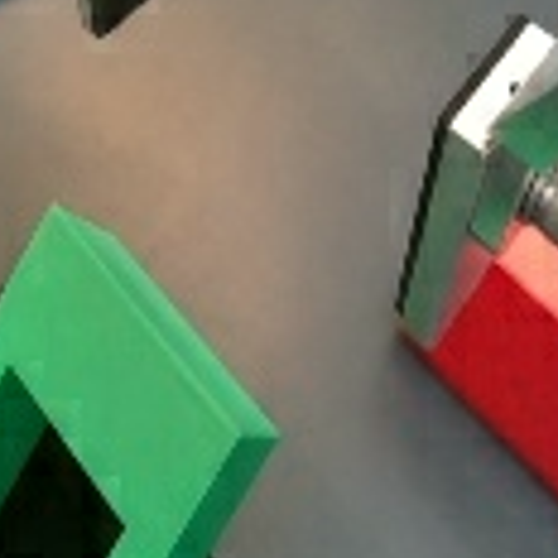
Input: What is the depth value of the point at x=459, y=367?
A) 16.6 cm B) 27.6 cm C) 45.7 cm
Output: B
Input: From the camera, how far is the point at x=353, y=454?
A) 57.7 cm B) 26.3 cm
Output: B
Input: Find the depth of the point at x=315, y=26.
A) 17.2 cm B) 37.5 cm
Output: B
